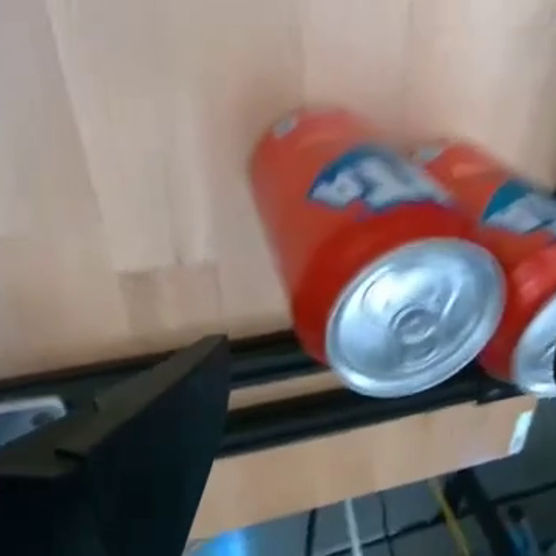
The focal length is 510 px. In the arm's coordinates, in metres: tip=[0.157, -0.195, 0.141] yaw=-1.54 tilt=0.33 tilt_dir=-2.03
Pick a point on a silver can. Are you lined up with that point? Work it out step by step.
Silver can: at (420, 303)
Going straight down, the gripper lands at: (326, 256)
Gap right in the image ≈ 0.029 m
Gap up in the image ≈ -0.016 m
Image right, in the arm's axes = (cos(yaw), sin(yaw)) = (cos(-1.54), sin(-1.54)) = (0.031, -1.000)
Image up, in the arm's axes = (-sin(yaw), cos(yaw)) = (1.000, 0.031)
Move = gap right × image right + gap up × image up = 0.029 × (0.031, -1.000) + (-0.016) × (1.000, 0.031) = (-0.015, -0.029) m
Goal = tip + move = (0.157, -0.195) + (-0.015, -0.029) = (0.142, -0.224) m
Length of the move = √((-0.015)² + (-0.029)²) = 0.033 m
Lined up (within 0.02 m)? 0.033 ≥ 0.02, so no
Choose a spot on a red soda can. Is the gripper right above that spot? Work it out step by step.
Red soda can: at (393, 278)
Going straight down, the gripper lands at: (326, 256)
Gap right in the image ≈ 0.018 m
Gap up in the image ≈ -0.005 m
Image right, in the arm's axes = (cos(yaw), sin(yaw)) = (cos(-1.54), sin(-1.54)) = (0.031, -1.000)
Image up, in the arm's axes = (-sin(yaw), cos(yaw)) = (1.000, 0.031)
Move = gap right × image right + gap up × image up = 0.018 × (0.031, -1.000) + (-0.005) × (1.000, 0.031) = (-0.004, -0.018) m
Goal = tip + move = (0.157, -0.195) + (-0.004, -0.018) = (0.153, -0.213) m
Length of the move = √((-0.004)² + (-0.018)²) = 0.018 m
Lined up (within 0.02 m)? 0.018 < 0.02, so yes
